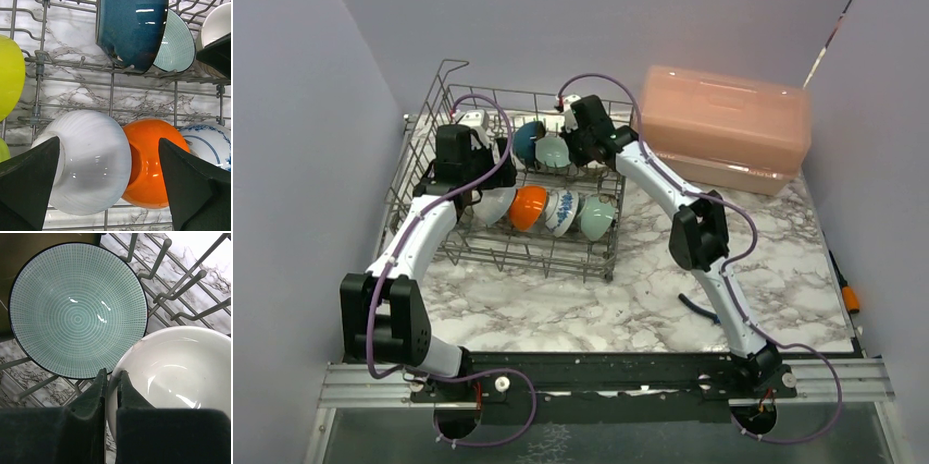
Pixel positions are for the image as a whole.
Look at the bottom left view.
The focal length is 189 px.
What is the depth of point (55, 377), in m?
0.235
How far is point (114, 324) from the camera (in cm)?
18.9
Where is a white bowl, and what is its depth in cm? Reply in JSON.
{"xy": [194, 377], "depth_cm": 17.4}
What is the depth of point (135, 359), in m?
0.152
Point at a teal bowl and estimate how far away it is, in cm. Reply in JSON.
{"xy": [78, 310], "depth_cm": 18.8}
